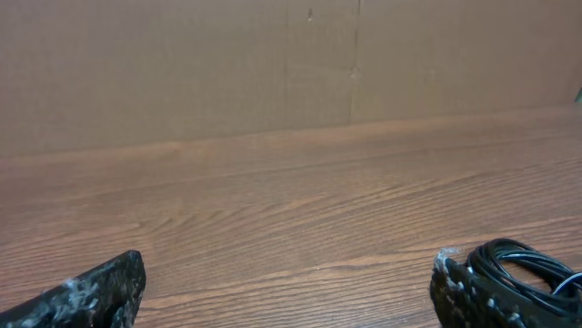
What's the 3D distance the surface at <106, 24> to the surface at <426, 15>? Approx. 60.0cm.
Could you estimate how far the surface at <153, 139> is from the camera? Approx. 58.7cm.
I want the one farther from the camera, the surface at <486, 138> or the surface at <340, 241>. The surface at <486, 138>.
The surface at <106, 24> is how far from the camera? Approx. 48.3cm.
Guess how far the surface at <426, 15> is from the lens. Approx. 60.4cm.
